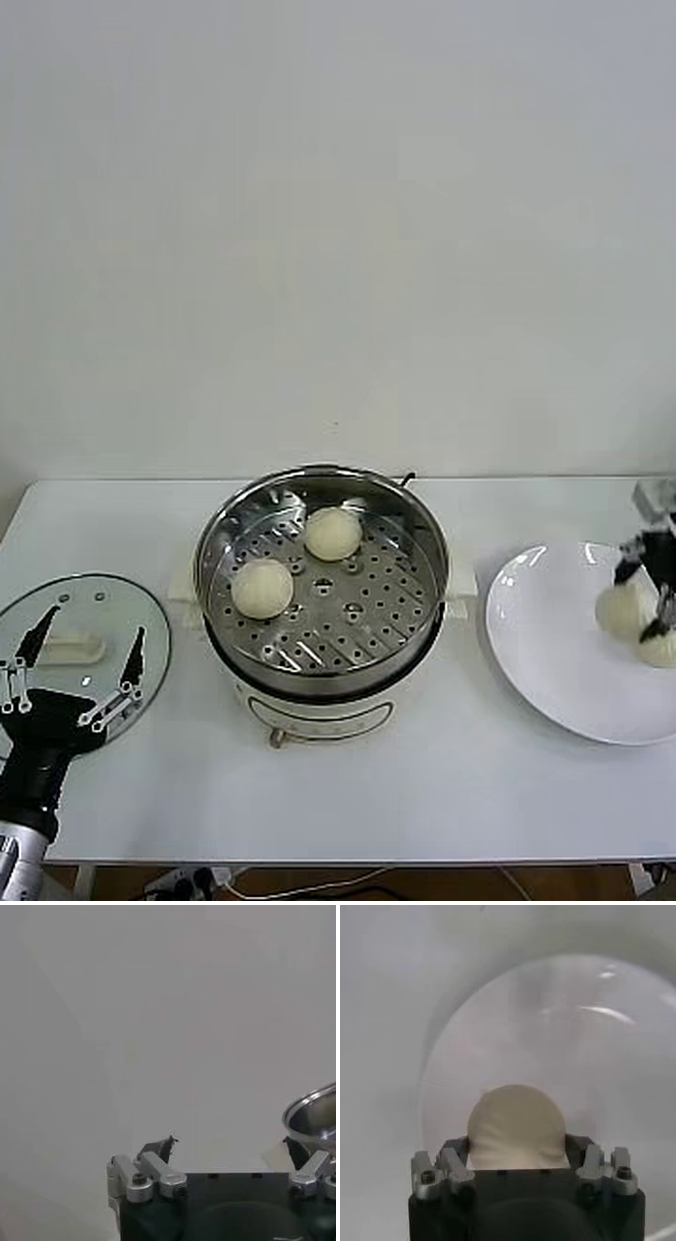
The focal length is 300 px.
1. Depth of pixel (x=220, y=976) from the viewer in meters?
Approx. 0.584m
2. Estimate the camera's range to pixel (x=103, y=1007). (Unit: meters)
Approx. 0.618m
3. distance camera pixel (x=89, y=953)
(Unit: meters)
Approx. 0.605m
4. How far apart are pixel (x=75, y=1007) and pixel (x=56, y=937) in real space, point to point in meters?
Approx. 0.134m
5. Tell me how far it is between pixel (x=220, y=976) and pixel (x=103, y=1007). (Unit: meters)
Approx. 0.239m
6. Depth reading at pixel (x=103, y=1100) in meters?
Approx. 0.647m
